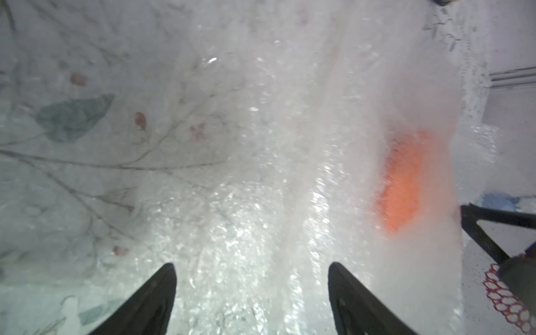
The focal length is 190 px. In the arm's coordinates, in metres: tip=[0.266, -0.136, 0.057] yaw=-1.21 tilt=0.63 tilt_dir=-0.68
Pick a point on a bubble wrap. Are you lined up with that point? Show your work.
Bubble wrap: at (261, 174)
Where the gripper would land, going straight down: (220, 228)
Gap right in the image ~ 0.035 m
Gap up in the image ~ 0.034 m
Image right, in the arm's axes = (cos(yaw), sin(yaw)) = (cos(-1.21), sin(-1.21)) = (0.353, -0.936)
Image up, in the arm's axes = (-sin(yaw), cos(yaw)) = (0.936, 0.353)
Move = gap right * image right + gap up * image up = 0.035 * (0.353, -0.936) + 0.034 * (0.936, 0.353) = (0.044, -0.021) m
New position = tip + move = (0.266, -0.136) + (0.044, -0.021) = (0.310, -0.157) m
Length of the move = sqrt(0.044**2 + (-0.021)**2) = 0.049 m
Lined up (within 0.02 m)? 0.049 >= 0.02, so no
